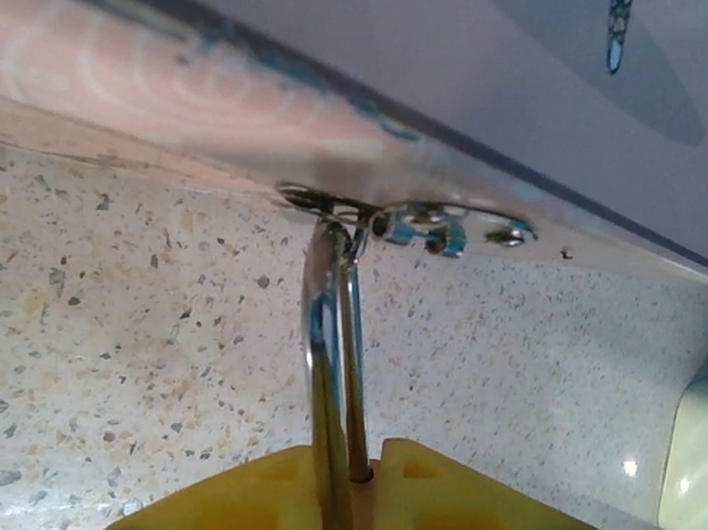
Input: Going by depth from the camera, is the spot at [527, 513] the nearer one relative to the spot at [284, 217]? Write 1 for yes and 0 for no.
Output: 1
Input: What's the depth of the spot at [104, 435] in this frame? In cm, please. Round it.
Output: 12
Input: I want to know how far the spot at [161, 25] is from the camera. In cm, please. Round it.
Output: 3
